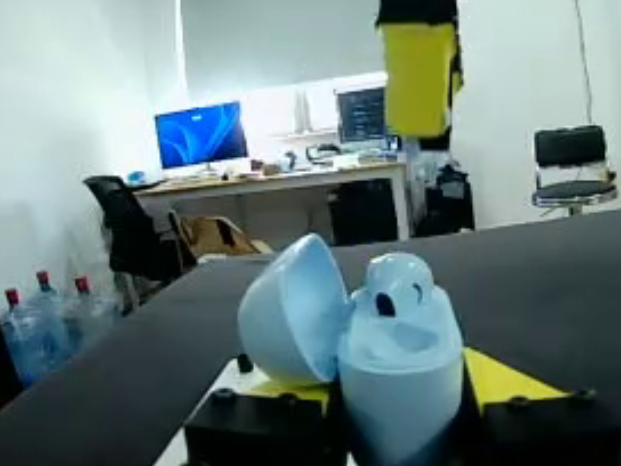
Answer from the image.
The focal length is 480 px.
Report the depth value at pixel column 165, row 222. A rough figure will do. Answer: approximately 260 cm
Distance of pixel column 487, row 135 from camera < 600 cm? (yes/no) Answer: yes
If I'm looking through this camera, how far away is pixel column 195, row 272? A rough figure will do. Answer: approximately 69 cm
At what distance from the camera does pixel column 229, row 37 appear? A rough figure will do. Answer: approximately 283 cm
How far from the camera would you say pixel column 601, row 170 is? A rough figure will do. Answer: approximately 183 cm
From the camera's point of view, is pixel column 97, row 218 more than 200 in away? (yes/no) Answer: no
